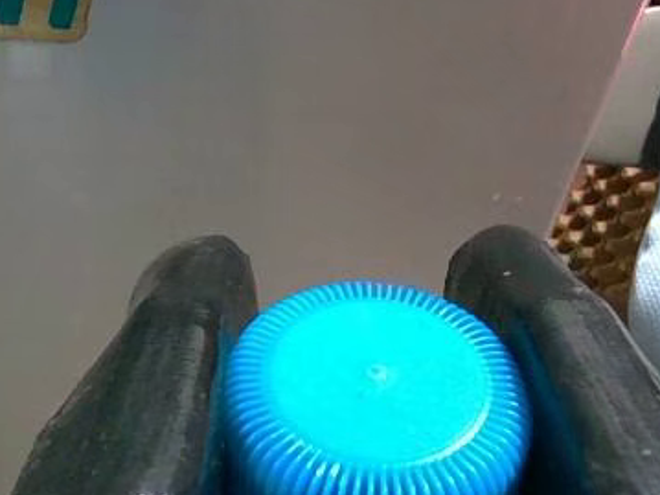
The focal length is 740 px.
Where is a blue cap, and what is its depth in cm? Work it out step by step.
Pixel: (377, 420)
Edge pixels: (228, 446), (526, 446)
Size in the image = 526 − 228 = 298 px
Actual size ≈ 2.8 cm
Distance = focal length × actual size ÷ size in the image = 740 × 2.8 ÷ 298 = 7.0 cm
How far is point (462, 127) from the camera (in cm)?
32.1
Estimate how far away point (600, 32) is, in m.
0.320
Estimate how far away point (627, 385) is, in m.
0.065
